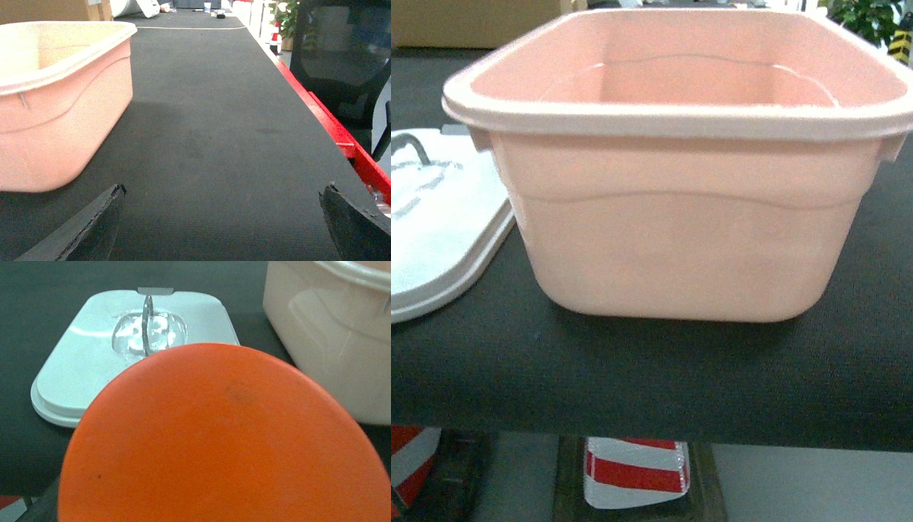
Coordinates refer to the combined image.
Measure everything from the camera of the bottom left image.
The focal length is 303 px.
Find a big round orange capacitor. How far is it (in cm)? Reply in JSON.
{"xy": [227, 442], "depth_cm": 6.5}
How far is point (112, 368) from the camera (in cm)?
35.2
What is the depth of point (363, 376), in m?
0.249
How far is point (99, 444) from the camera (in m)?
0.066
